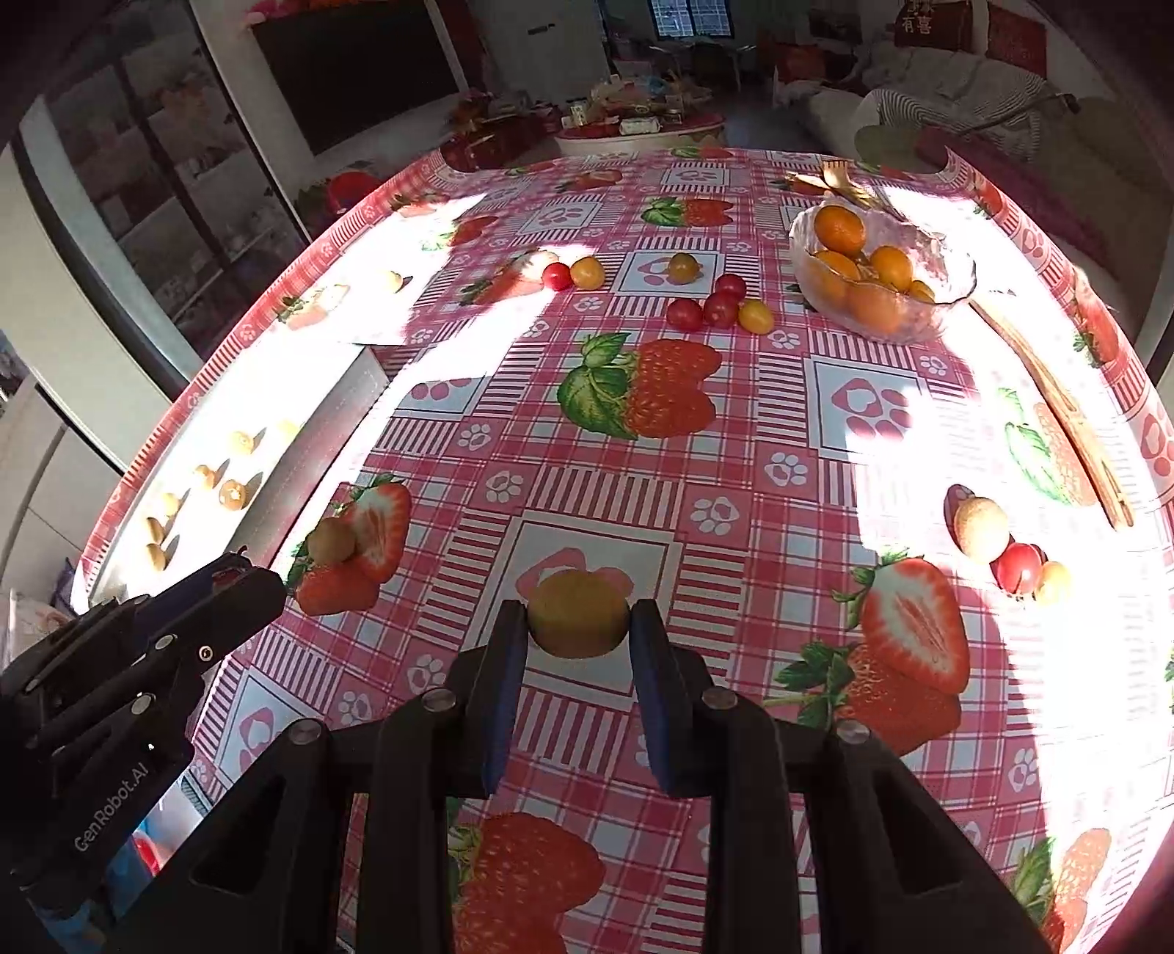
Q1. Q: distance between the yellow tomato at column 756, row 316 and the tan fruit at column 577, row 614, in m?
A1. 0.195 m

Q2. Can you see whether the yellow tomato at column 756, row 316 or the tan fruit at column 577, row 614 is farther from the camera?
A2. The yellow tomato

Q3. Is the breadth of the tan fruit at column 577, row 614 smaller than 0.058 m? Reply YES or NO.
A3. YES

